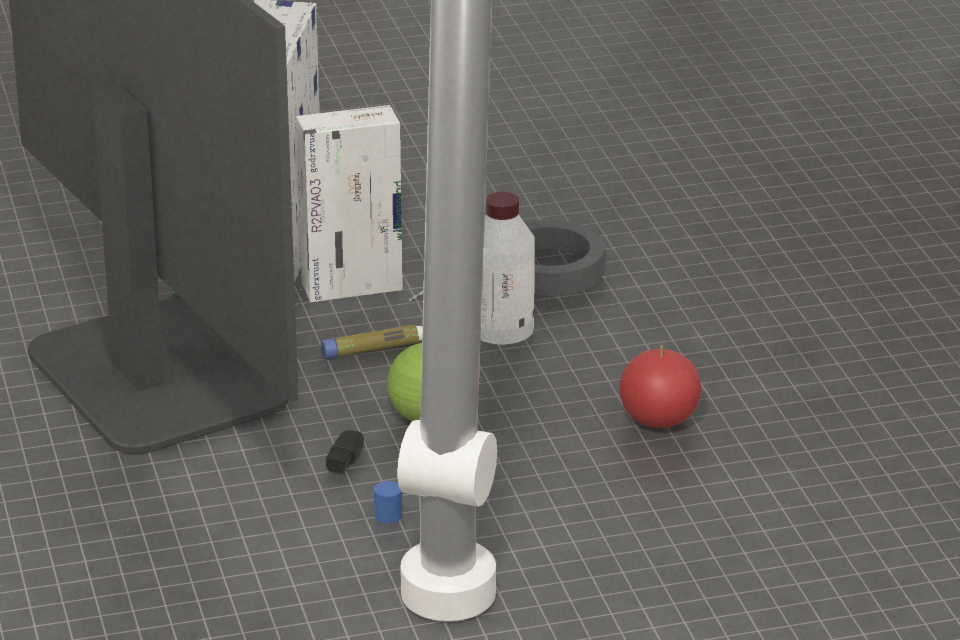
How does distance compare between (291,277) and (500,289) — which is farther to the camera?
(500,289)

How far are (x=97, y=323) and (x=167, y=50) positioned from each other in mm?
383

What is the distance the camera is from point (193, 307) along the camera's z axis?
2.54 metres

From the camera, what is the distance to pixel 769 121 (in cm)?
311.3

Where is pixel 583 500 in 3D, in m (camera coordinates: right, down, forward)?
(0.087, 0.151, 2.498)

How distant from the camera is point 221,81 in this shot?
2.36 meters

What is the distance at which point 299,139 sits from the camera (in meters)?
2.73

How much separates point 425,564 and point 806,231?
722 mm

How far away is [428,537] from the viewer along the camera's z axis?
91.70 inches

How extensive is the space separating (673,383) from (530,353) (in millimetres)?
192

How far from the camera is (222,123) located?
2.38m

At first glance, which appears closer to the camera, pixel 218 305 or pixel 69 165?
pixel 218 305

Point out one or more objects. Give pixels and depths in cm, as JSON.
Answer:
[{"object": "monitor", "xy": [169, 207], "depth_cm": 252.3}, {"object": "cap", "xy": [388, 502], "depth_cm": 245.7}]

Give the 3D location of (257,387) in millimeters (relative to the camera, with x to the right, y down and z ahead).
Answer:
(-197, 60, 2635)

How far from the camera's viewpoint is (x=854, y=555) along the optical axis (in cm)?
242.8

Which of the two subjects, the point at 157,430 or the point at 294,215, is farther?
the point at 294,215

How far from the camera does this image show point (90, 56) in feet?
8.50

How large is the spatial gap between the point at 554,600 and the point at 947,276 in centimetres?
65.2
